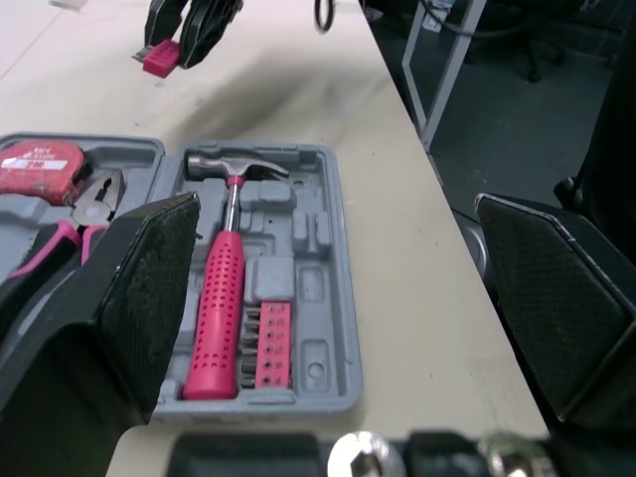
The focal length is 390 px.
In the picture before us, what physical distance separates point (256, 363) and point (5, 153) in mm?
221

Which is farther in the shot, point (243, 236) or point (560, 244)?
point (243, 236)

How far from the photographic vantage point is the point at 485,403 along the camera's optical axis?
0.624ft

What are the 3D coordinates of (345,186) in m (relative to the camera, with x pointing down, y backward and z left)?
(-0.040, -0.305, -0.021)

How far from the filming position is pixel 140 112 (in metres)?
0.355

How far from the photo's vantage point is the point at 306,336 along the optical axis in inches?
7.96

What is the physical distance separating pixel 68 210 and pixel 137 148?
6.4 cm

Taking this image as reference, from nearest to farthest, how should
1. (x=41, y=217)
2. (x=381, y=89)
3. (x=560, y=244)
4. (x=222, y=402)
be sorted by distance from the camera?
(x=560, y=244), (x=222, y=402), (x=41, y=217), (x=381, y=89)

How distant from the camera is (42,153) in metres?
0.254

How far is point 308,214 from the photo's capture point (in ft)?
0.868

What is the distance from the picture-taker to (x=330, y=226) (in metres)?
0.251

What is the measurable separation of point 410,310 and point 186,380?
12.6 centimetres

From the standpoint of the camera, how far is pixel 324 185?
28.2 centimetres

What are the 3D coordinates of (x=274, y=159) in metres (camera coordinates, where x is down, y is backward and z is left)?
(-0.057, -0.283, 0.032)

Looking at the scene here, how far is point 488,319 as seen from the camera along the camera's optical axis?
0.739 ft

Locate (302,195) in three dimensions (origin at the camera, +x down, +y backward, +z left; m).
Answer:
(-0.031, -0.282, 0.011)

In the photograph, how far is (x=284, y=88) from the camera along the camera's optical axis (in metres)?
0.409

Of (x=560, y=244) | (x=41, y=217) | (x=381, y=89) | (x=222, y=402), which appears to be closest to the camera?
(x=560, y=244)

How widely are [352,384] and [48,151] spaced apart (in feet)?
0.802

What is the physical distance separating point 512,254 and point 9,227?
27.5cm

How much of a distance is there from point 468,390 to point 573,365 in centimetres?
14.6

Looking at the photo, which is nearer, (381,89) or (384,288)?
(384,288)

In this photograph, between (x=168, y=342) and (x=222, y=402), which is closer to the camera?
(x=168, y=342)
